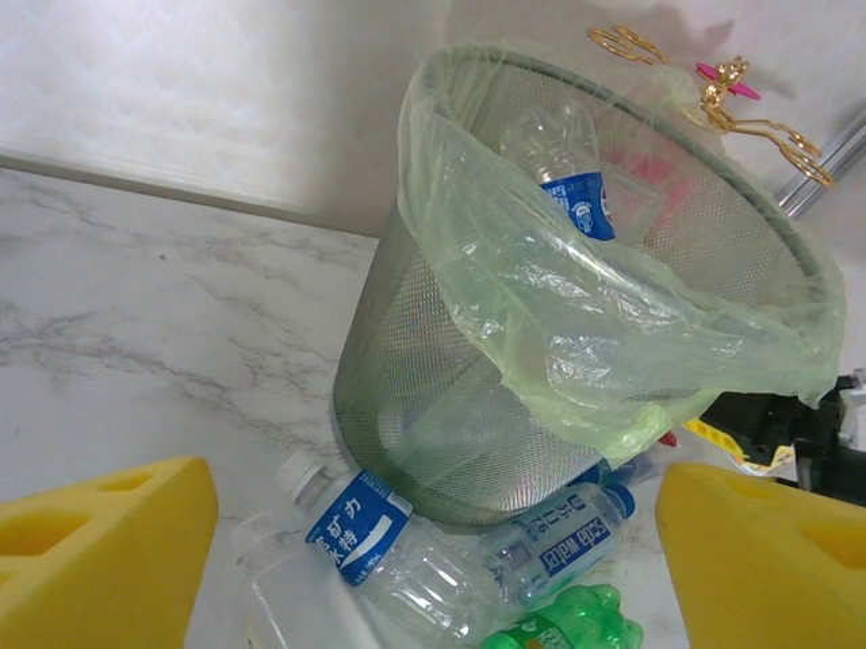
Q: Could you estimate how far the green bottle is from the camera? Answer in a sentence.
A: From the look of it, the green bottle is 35.6 cm from the camera.
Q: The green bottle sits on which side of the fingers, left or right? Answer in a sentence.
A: For alignment with the green bottle, the direction of travel is right.
